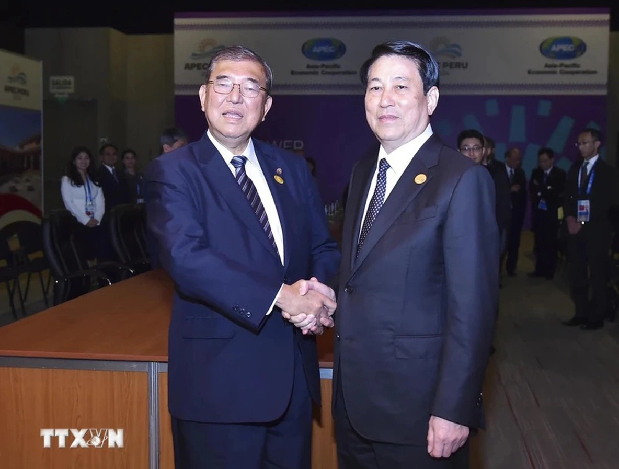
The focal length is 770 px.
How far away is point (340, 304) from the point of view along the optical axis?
1.89 meters

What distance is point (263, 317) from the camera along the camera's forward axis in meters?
1.86

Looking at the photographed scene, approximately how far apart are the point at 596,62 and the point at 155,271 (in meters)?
9.89

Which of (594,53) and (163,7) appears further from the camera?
(163,7)

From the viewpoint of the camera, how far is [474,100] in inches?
505

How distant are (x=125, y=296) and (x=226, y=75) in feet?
6.76

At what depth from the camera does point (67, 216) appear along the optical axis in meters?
5.37

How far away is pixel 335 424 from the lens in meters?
1.98

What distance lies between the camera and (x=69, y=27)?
14279 mm

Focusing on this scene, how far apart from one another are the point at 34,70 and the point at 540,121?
8.05 meters

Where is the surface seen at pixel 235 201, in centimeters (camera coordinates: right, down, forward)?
(-19, -9, 196)

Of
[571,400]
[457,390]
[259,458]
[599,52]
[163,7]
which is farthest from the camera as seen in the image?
[163,7]

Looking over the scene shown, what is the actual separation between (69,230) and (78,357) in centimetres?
302

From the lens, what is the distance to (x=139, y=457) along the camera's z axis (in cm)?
261

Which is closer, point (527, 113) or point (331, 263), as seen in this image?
point (331, 263)

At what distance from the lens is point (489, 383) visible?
4924mm

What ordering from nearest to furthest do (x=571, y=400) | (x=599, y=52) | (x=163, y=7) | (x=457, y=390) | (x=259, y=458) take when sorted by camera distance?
(x=457, y=390) → (x=259, y=458) → (x=571, y=400) → (x=599, y=52) → (x=163, y=7)

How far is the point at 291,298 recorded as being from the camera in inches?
74.9

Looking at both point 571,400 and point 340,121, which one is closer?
point 571,400

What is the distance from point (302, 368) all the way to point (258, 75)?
0.79 metres

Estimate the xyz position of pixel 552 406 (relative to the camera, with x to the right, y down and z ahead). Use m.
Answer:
(1.42, 1.00, 4.46)

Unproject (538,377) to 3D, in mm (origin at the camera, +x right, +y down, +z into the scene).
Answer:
(1511, 946, 5069)

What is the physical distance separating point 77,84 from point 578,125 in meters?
9.00
